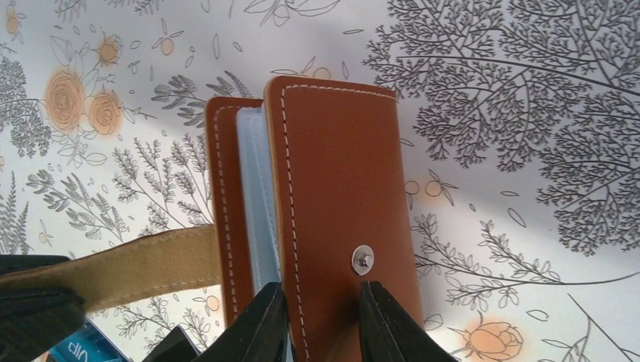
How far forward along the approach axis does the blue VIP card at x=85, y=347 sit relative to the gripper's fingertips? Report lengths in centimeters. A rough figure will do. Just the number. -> 8
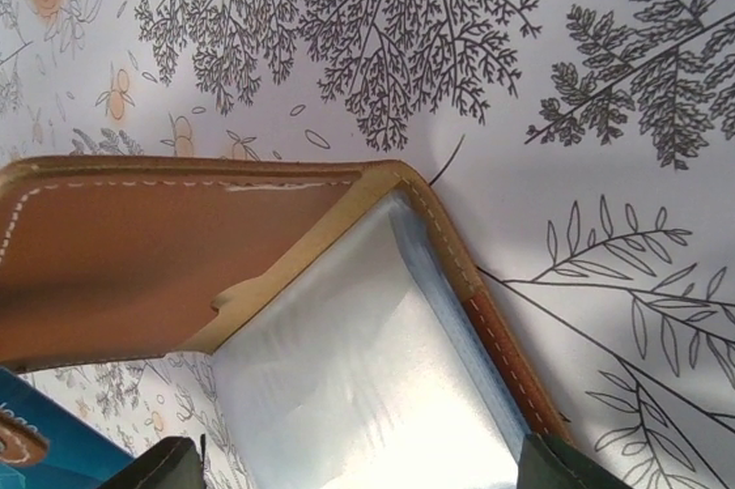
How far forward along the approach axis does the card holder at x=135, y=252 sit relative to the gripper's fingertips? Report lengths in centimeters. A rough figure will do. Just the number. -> 2
